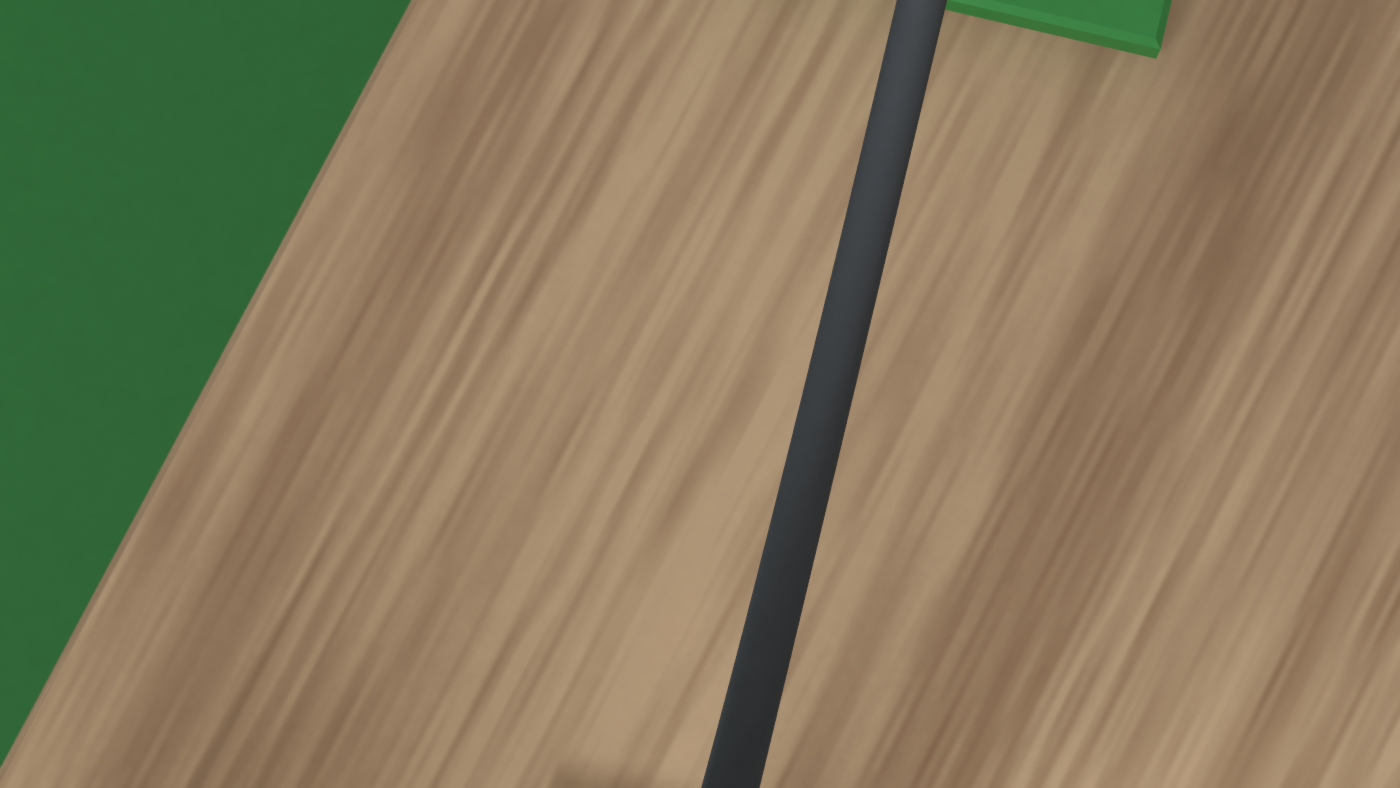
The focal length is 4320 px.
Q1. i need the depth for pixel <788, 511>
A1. 880 millimetres

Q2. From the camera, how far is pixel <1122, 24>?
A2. 1093 millimetres

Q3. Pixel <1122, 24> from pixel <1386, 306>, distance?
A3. 98 millimetres

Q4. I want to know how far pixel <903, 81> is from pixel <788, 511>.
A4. 104 millimetres

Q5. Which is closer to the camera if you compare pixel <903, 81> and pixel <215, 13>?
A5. pixel <903, 81>

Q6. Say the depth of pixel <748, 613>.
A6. 858 millimetres

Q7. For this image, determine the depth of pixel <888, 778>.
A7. 1081 millimetres

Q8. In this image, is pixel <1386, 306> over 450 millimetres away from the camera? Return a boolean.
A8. true

